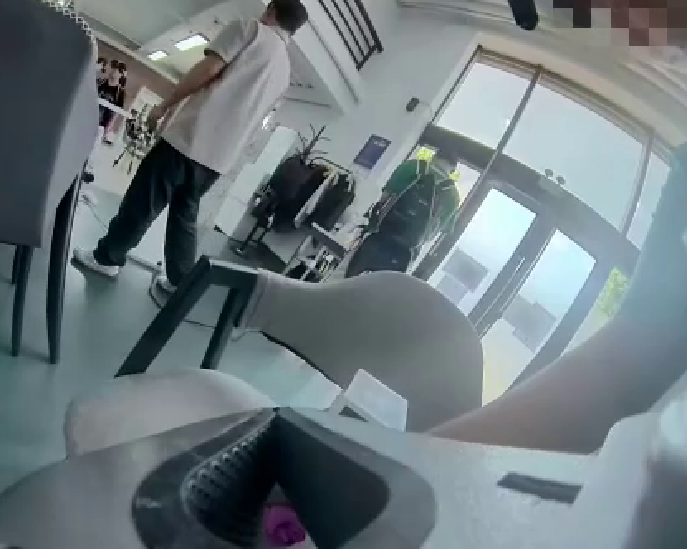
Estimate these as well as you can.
Point to any seat.
(x=154, y=404)

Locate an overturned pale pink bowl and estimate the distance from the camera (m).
No overturned pale pink bowl in this image

